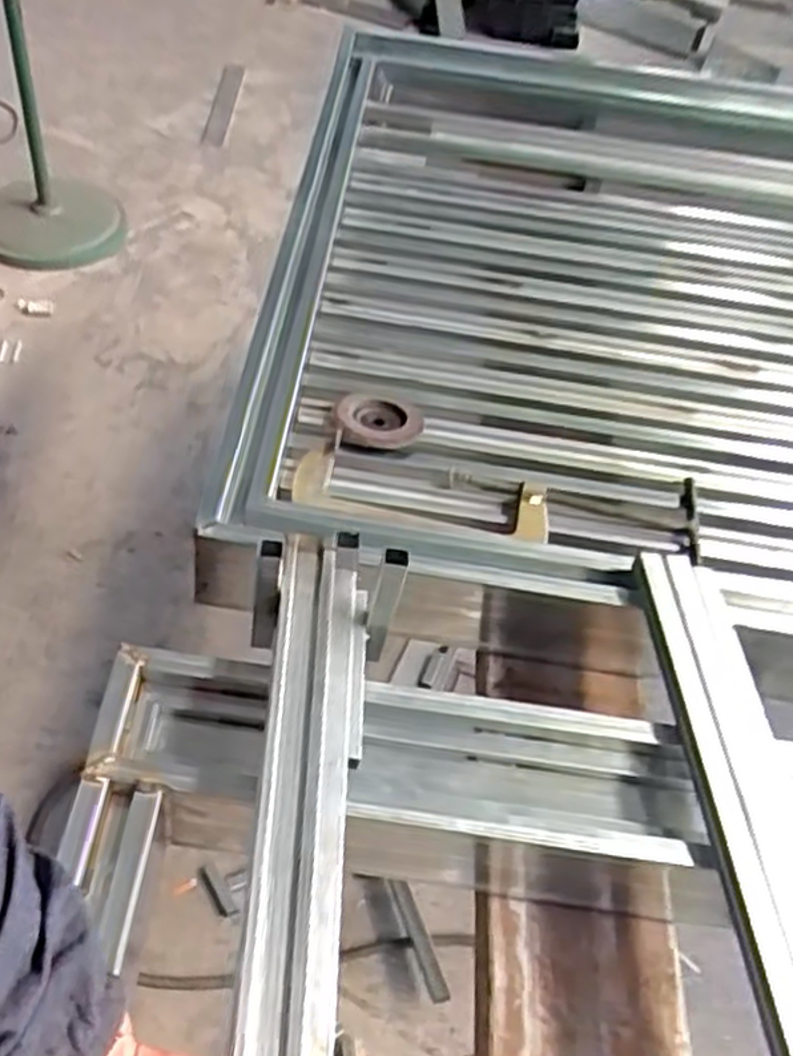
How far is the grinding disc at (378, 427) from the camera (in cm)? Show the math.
Edge pixels: (332, 418), (423, 430)
Physical span ~ 9.5 cm
Span in pixels = sqrt((423 - 332)**2 + (430 - 418)**2) = 92 px
Focal length ~ 890 px
Depth = focal length * physical span / span in pixels = 890 * 9.5 / 92 = 91.9 cm
